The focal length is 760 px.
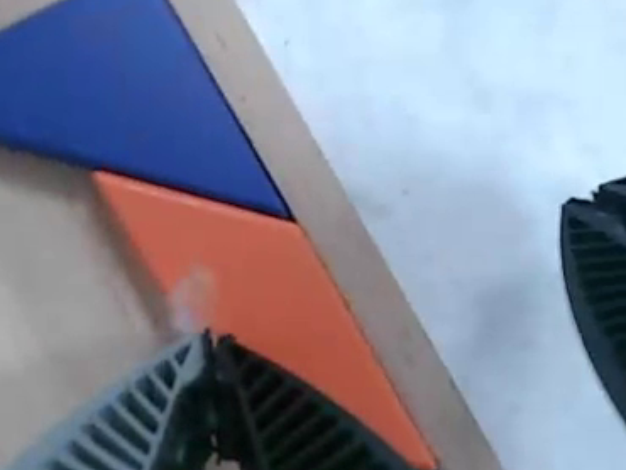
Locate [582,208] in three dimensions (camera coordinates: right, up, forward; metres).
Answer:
(0.043, 0.004, 0.127)

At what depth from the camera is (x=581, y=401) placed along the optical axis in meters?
0.147

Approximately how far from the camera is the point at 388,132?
5.48 inches

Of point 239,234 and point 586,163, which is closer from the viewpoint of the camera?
point 239,234

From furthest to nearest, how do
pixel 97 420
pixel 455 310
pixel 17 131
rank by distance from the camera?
1. pixel 455 310
2. pixel 17 131
3. pixel 97 420

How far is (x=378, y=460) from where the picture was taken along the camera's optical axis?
95mm

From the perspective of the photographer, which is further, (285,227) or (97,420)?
(285,227)

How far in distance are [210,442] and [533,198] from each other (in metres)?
0.074

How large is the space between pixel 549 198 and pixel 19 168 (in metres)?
0.095

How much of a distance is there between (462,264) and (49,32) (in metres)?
0.082

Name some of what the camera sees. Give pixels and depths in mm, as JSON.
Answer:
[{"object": "dark blue triangle", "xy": [97, 92], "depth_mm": 119}, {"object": "orange parallelogram", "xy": [258, 301], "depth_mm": 125}]

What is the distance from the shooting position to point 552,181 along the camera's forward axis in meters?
0.146

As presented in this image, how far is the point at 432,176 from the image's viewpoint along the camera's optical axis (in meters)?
0.141

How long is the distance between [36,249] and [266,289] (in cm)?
3.9

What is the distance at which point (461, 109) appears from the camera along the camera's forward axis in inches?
5.60

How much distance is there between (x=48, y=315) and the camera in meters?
0.125

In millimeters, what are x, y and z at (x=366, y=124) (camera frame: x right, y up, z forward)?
(10, 20, 138)

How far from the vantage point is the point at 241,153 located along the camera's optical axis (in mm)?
124
